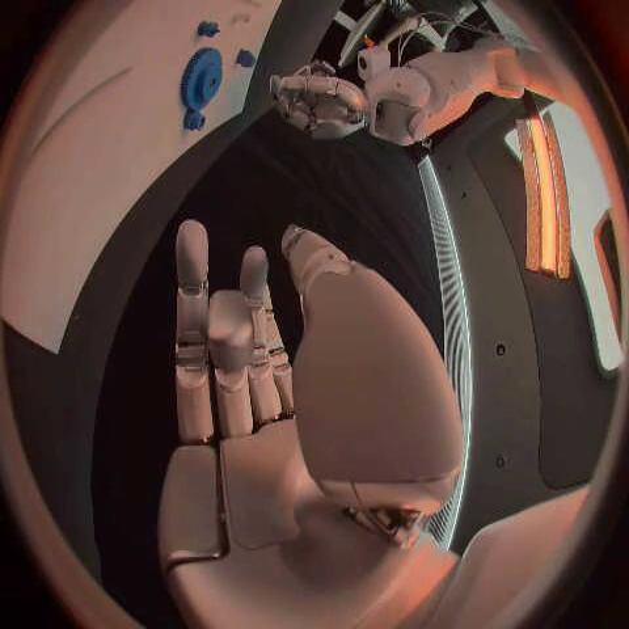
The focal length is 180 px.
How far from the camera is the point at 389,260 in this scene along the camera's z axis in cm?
117.3

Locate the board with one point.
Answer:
(92, 197)
